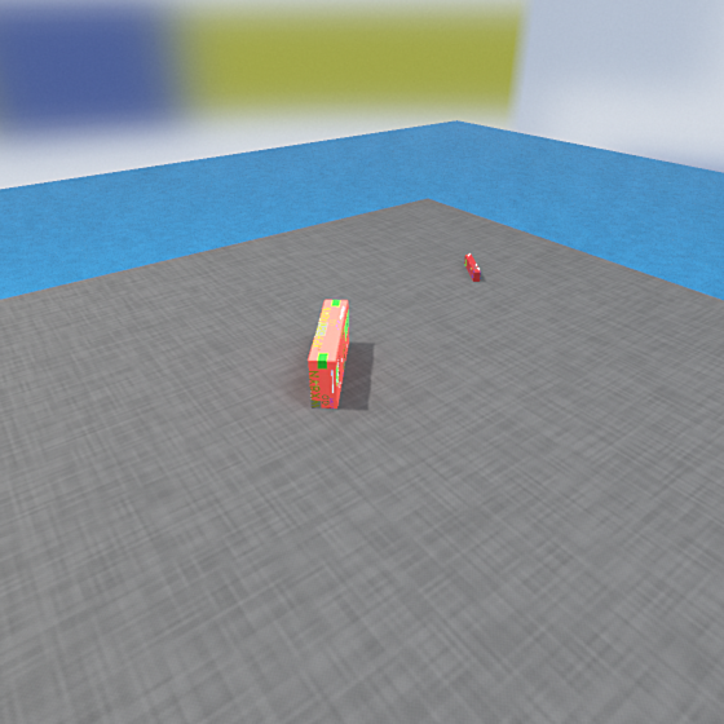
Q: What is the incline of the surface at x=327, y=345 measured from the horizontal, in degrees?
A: 0°.
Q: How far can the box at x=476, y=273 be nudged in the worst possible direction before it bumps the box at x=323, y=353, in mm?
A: 199 millimetres.
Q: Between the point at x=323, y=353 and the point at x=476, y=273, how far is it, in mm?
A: 285 millimetres.
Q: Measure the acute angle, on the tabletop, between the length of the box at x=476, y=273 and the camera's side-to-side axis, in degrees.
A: 88°.
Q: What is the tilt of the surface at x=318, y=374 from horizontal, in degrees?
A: 90°.
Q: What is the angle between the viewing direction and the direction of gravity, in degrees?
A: 58°.
